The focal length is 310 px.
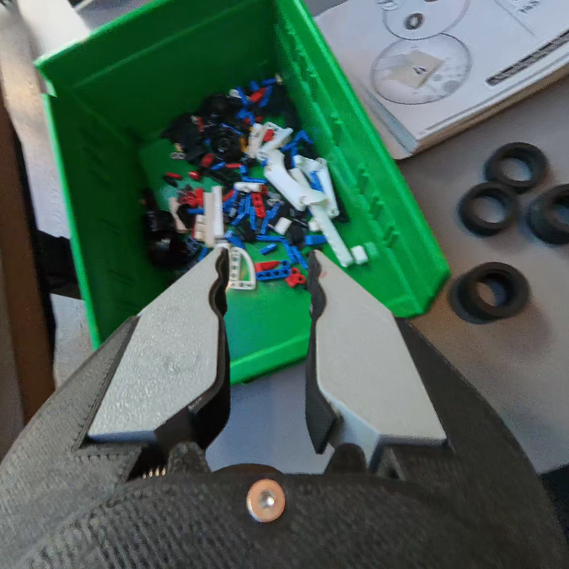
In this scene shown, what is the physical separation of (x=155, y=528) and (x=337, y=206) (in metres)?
0.272

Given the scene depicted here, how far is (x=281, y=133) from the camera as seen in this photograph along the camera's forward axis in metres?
0.308

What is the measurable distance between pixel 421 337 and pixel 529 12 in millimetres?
363

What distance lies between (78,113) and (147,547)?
0.336 meters

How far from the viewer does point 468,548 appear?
47 mm

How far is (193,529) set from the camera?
46mm

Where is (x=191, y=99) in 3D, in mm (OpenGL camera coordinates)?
(-98, 193, -318)

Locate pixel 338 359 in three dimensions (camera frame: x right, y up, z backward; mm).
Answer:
(13, -19, -81)

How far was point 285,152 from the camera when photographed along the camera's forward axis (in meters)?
0.311

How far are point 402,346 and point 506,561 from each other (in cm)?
4.5

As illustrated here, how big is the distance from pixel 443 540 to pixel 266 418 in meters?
0.237

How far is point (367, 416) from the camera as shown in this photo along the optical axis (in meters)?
0.068

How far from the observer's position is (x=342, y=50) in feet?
1.063

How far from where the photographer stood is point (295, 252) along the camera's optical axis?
284 mm

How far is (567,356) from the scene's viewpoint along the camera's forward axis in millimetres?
251

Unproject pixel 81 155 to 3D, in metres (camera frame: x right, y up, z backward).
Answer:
(-0.166, 0.106, -0.245)

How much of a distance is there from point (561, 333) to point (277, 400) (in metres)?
0.229

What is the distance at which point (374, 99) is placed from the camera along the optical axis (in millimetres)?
304
